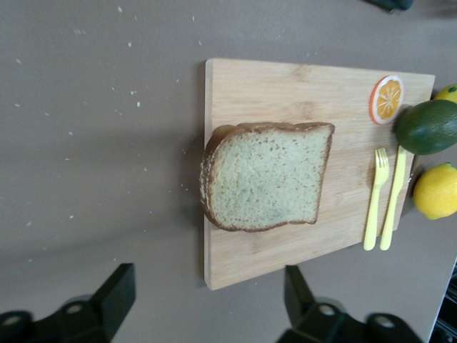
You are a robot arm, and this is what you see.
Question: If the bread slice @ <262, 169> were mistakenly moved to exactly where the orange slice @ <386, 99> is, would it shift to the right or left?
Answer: Right.

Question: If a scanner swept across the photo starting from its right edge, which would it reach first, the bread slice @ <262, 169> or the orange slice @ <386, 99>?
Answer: The orange slice.

